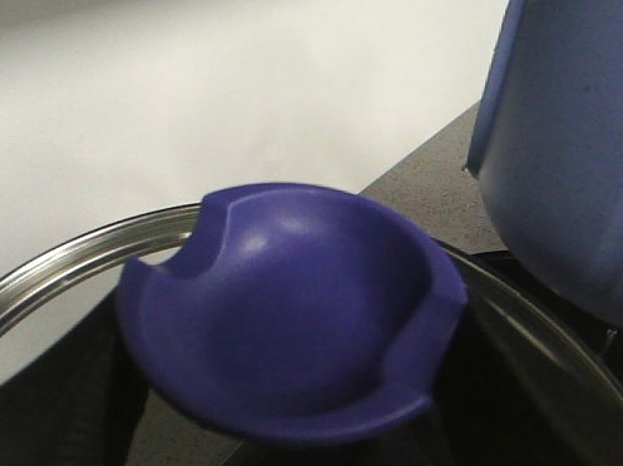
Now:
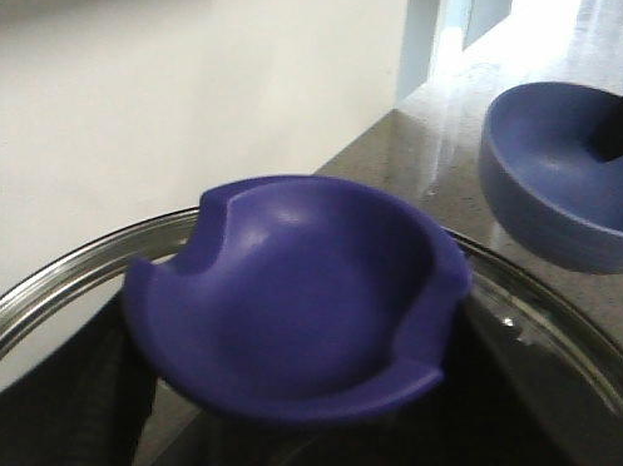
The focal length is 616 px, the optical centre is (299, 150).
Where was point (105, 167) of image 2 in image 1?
[238, 128]
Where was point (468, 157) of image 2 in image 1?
hidden
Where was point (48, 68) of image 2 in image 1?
[199, 33]
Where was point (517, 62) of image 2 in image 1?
out of view
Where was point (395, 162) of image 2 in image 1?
hidden
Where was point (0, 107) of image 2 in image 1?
[160, 67]
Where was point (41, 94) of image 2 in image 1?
[192, 57]
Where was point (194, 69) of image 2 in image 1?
[317, 39]
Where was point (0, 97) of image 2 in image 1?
[161, 58]
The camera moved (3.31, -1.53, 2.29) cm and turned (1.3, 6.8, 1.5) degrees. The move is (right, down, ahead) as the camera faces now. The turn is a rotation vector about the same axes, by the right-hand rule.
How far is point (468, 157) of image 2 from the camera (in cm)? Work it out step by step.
In image 1: hidden, so can't triangulate
Depth ≈ 76.0 cm
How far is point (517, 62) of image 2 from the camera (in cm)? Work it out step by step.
In image 1: out of view, so can't triangulate
Depth ≈ 107.4 cm
